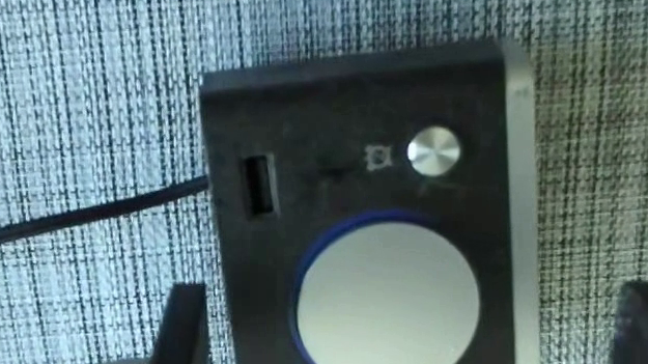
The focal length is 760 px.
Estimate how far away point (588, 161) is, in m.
0.218
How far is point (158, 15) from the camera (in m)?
0.204
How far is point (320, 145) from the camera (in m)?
0.150
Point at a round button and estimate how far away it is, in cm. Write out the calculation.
Location: (388, 290)
Opposite edges: (296, 307), (479, 307)
Apparent span = 479 − 296 = 183 px
True span ≈ 3.8 cm
Depth = focal length × true span / apparent span = 760 × 3.8 / 183 = 15.8 cm
